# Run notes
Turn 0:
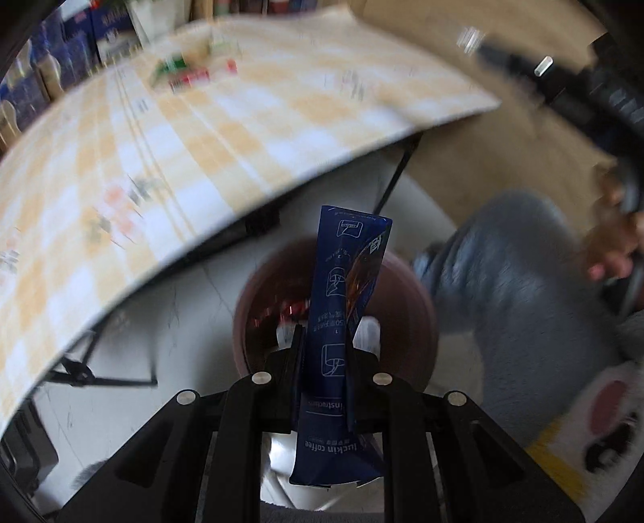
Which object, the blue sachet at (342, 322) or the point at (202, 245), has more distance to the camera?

The point at (202, 245).

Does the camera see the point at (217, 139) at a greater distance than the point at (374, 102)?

No.

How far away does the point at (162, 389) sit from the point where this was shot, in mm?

Approx. 476 mm.

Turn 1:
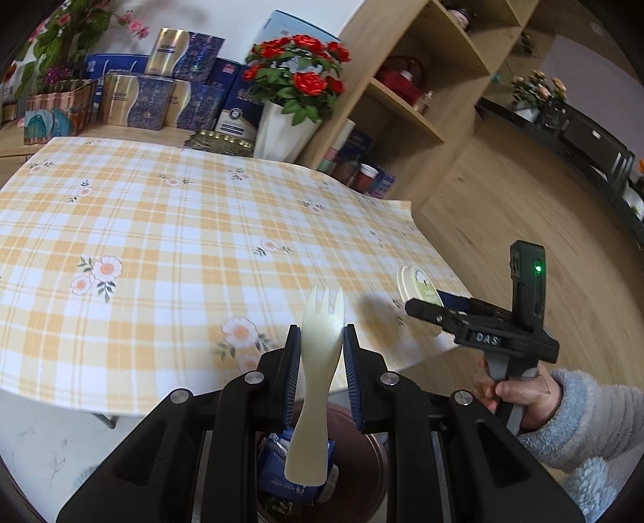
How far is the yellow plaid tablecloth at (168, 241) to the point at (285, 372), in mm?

Approx. 272 mm.

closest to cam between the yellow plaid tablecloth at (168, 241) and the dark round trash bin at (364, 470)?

The yellow plaid tablecloth.

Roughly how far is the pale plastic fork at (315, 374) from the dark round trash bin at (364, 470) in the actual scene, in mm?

Approx. 418 mm.

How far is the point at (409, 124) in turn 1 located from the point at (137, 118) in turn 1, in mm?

Approx. 1013 mm.

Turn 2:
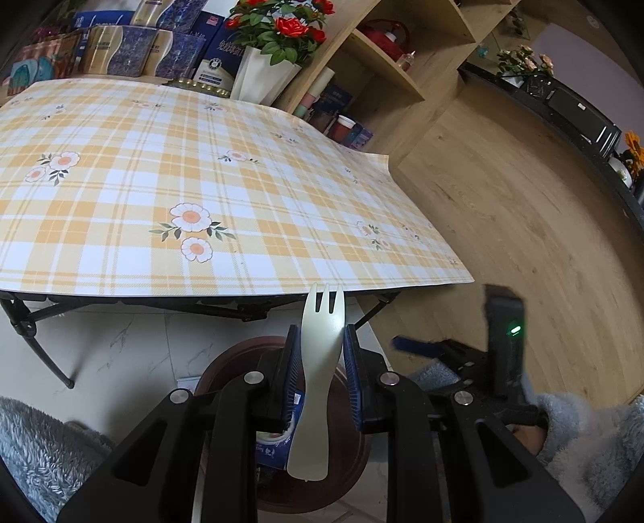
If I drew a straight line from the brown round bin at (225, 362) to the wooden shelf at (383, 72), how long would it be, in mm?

Approx. 1043 mm.

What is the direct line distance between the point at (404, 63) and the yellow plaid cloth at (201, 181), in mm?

Approx. 864 mm.

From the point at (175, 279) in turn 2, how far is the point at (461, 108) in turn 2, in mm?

Approx. 1055 mm.

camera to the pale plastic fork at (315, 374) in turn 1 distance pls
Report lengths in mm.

Approx. 118 mm.

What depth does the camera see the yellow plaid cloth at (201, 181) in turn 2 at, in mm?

Approx. 233 mm.

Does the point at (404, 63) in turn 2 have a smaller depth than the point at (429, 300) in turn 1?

No.

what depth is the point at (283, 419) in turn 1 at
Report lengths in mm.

Approx. 65 mm.

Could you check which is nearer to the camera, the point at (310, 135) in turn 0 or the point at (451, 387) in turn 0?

The point at (310, 135) in turn 0.

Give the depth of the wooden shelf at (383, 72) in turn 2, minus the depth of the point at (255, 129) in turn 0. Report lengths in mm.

544 mm.

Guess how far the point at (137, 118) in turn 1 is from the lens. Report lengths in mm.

Approx. 480 mm.

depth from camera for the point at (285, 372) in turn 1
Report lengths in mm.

Approx. 84 mm.

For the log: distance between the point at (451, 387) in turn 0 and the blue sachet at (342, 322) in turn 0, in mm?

Approx. 707 mm.

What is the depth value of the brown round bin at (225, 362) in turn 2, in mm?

Approx. 288 mm.

